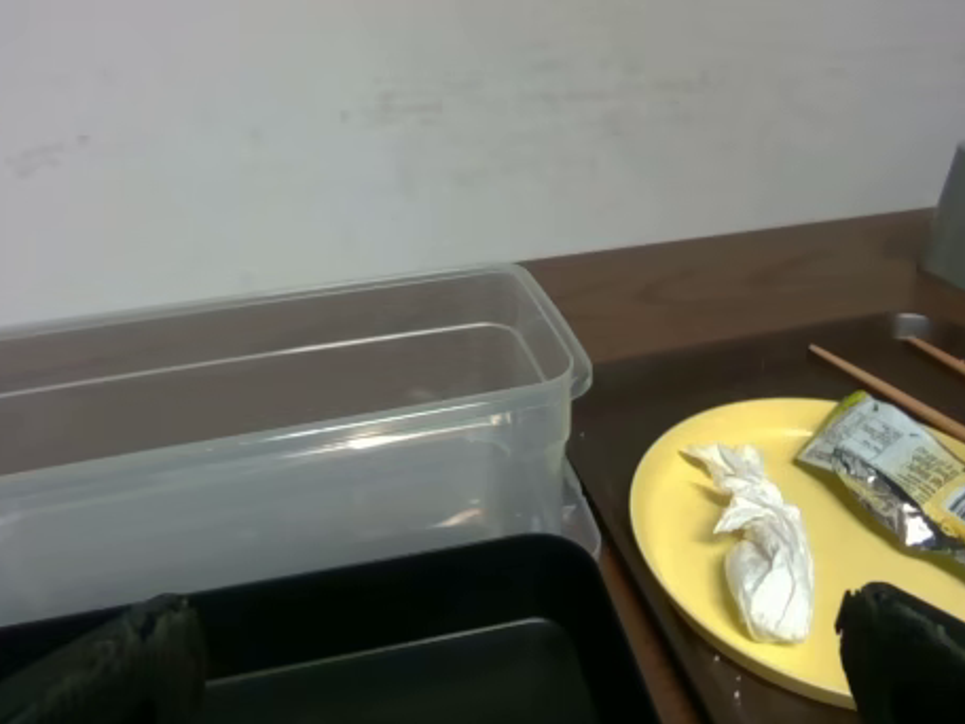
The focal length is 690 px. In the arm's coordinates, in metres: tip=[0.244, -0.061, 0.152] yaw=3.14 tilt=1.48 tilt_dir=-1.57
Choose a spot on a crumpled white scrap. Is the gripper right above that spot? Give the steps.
Crumpled white scrap: pixel (758, 549)
Where the gripper would land: below the picture
Offset right in the picture ≈ 0.099 m
Offset up in the picture ≈ 0.143 m
Picture right, in the arm's axes = (cos(yaw), sin(yaw)) = (cos(3.14), sin(3.14)) = (-1.000, 0.002)
Picture up, in the arm's axes = (-sin(yaw), cos(yaw)) = (-0.002, -1.000)
Move = offset right × picture right + offset up × picture up = 0.099 × (-1.000, 0.002) + 0.143 × (-0.002, -1.000) = (-0.099, -0.143) m
Target = tip + move = (0.244, -0.061) + (-0.099, -0.143) = (0.145, -0.204) m
Distance to move = √((-0.099)² + (-0.143)²) = 0.174 m
Lined up (within 0.02 m)? 0.174 ≥ 0.02, so no
